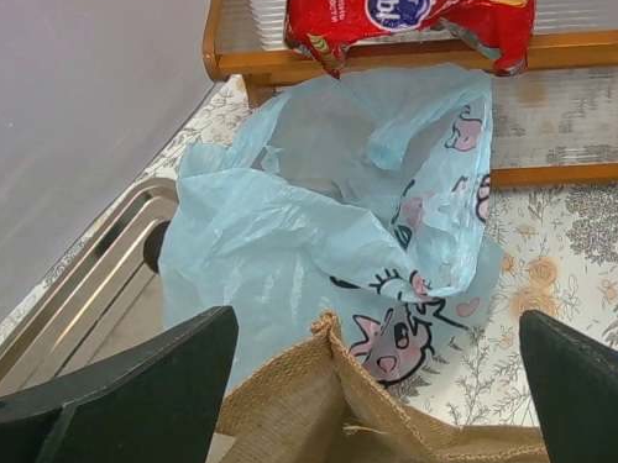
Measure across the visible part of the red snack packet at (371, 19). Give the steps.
True size ≈ 19.2 cm
Edges: (284, 19), (534, 19)
Size in pixels = 534 − 284 = 250 px
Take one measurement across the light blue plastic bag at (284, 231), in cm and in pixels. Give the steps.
True size ≈ 23.0 cm
Edges: (164, 238), (486, 220)
Size in pixels = √((486 − 164)² + (238 − 220)²) = 323 px
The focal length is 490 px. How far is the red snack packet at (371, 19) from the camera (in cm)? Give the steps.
Distance from the camera = focal length × true size ÷ size in pixels = 490 × 19.2 ÷ 250 = 37.6 cm
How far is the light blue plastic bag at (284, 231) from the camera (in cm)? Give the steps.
Distance from the camera = focal length × true size ÷ size in pixels = 490 × 23.0 ÷ 323 = 34.9 cm
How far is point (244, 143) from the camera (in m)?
0.430
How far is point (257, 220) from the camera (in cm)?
31.8
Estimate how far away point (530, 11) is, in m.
0.361
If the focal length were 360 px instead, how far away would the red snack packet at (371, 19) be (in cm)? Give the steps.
Distance from the camera = focal length × true size ÷ size in pixels = 360 × 19.2 ÷ 250 = 27.6 cm
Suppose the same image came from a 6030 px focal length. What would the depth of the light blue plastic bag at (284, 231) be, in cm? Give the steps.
Distance from the camera = focal length × true size ÷ size in pixels = 6030 × 23.0 ÷ 323 = 429.4 cm
